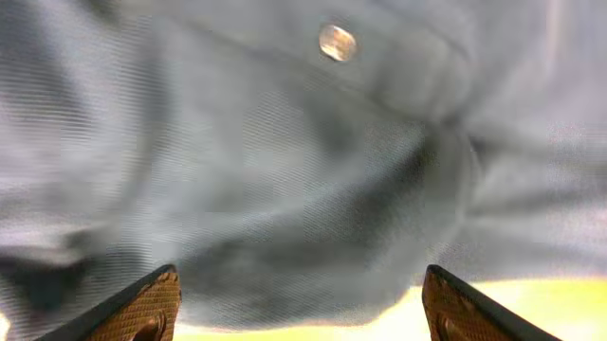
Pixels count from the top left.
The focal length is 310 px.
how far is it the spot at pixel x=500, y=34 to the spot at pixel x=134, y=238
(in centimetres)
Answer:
19.6cm.
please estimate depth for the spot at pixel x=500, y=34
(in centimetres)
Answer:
15.0cm.
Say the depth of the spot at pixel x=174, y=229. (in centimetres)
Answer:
13.7cm.
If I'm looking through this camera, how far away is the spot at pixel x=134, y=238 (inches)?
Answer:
5.2in.
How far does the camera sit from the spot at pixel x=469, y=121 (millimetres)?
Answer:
164mm.
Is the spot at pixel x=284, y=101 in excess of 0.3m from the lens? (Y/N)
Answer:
N.
